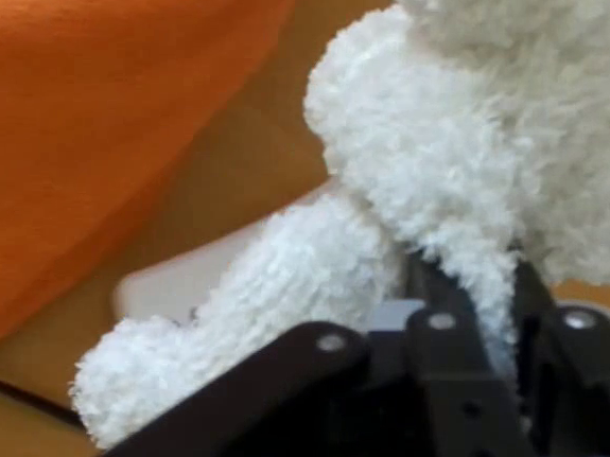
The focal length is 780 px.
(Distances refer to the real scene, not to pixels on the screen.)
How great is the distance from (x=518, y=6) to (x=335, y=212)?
0.173ft

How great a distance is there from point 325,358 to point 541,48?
6.7 centimetres

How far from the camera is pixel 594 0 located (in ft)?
0.430

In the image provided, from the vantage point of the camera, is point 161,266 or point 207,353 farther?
point 161,266

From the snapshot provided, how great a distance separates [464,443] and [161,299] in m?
0.214

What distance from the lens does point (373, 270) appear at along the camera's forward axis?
0.151 meters

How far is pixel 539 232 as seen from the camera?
0.482ft

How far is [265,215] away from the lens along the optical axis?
0.350m

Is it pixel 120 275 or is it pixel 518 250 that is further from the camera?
pixel 120 275

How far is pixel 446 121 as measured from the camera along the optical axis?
14.3cm

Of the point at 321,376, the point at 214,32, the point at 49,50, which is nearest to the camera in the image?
the point at 321,376

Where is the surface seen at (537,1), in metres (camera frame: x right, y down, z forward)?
(0.040, -0.039, 0.132)

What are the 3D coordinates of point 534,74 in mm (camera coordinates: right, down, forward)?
(41, -28, 138)

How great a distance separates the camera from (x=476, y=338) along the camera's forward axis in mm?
123

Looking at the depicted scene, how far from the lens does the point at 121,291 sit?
0.291 meters

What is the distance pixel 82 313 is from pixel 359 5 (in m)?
0.207

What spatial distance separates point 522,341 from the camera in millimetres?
138
